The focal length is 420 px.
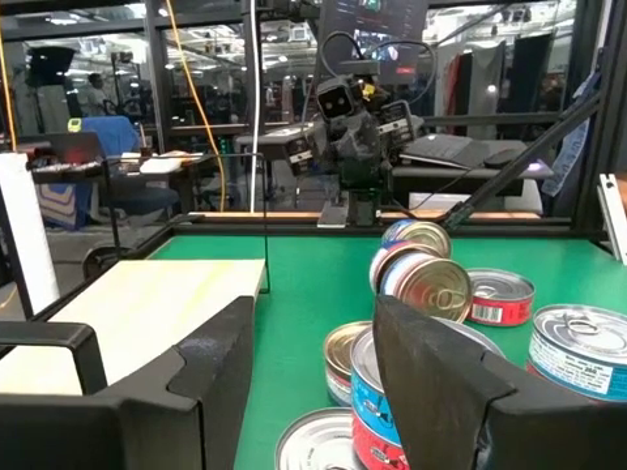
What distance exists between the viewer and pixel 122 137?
106.76 inches

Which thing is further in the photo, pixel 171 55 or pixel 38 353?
pixel 171 55

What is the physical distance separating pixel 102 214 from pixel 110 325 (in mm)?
2980

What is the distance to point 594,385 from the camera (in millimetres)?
307

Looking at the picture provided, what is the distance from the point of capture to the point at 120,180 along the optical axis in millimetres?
1959

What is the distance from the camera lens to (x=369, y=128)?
0.568m

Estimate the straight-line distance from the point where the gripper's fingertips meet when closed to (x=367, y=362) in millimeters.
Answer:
146

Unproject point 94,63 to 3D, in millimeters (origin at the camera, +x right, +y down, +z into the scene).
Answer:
(-1886, -1482, 3491)

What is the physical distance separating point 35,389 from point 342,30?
1014 millimetres

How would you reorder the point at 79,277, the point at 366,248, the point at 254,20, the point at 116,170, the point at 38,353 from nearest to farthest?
the point at 38,353 → the point at 366,248 → the point at 254,20 → the point at 116,170 → the point at 79,277

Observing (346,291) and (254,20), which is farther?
(254,20)

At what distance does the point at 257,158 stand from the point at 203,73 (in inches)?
107.56

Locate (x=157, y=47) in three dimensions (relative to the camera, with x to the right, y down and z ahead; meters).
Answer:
(-1.273, -1.527, 3.347)

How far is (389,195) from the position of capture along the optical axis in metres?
0.758

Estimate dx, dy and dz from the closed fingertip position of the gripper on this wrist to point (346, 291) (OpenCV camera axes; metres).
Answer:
(0.041, 0.053, 0.442)

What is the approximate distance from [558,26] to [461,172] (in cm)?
303.1

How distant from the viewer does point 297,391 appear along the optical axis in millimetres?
367

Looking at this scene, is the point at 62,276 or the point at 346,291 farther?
the point at 62,276

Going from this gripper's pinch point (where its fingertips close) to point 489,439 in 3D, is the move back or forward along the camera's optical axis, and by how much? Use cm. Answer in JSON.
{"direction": "back", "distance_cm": 5.1}

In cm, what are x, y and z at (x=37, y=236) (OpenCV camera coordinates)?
(-126.6, 0.8, 183.0)

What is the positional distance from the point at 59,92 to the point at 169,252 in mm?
3787

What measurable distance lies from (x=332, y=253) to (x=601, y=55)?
19.33 inches

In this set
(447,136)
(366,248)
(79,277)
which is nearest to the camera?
(366,248)

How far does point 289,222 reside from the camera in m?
0.816

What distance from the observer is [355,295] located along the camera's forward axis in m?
0.540

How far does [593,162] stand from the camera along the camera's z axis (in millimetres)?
683

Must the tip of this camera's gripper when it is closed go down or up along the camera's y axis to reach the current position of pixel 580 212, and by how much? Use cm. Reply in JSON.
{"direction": "up", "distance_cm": 5.7}
